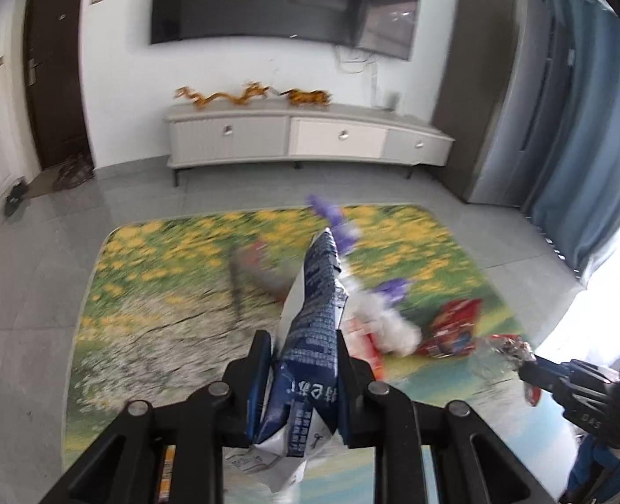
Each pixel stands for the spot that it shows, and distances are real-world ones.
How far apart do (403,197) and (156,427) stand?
1.672 meters

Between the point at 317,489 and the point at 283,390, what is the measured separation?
0.166m

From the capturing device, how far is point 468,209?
1.639m

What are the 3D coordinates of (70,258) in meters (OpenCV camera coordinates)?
(-1.061, 0.011, 0.851)

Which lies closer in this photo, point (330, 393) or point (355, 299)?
point (330, 393)

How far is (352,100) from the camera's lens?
1.577m

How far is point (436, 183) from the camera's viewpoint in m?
1.840

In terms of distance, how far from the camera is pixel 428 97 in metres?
1.670

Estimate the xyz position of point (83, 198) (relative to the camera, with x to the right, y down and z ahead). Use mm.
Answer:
(-1359, -351, 1187)

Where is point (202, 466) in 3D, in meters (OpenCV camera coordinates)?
(-0.023, 0.047, 0.042)

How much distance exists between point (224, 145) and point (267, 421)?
4.592ft

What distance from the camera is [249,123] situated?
1224mm

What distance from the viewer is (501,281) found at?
3.674 feet

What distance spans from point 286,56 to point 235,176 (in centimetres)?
78.6

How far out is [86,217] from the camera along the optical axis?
41.97 inches

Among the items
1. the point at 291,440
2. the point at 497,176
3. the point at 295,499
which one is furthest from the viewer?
the point at 497,176

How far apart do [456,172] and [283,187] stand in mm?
1244

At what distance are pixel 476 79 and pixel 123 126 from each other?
7.416 ft

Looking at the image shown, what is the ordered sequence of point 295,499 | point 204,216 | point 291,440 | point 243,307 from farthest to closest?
point 204,216 → point 243,307 → point 295,499 → point 291,440

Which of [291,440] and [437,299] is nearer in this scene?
[291,440]

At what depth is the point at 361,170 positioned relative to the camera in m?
1.751

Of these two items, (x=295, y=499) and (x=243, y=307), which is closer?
(x=295, y=499)

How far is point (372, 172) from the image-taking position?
5.780 ft
